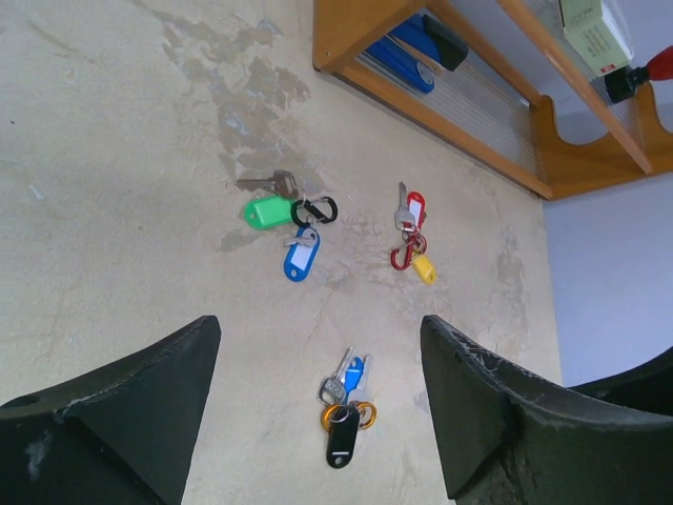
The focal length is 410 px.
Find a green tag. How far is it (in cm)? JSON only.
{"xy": [265, 213], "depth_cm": 30.6}
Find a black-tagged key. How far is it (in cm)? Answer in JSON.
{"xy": [344, 423], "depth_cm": 31.7}
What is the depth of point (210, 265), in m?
0.274
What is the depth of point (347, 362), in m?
0.341
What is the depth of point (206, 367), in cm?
13.2
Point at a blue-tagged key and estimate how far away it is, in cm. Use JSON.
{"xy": [353, 372], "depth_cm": 34.2}
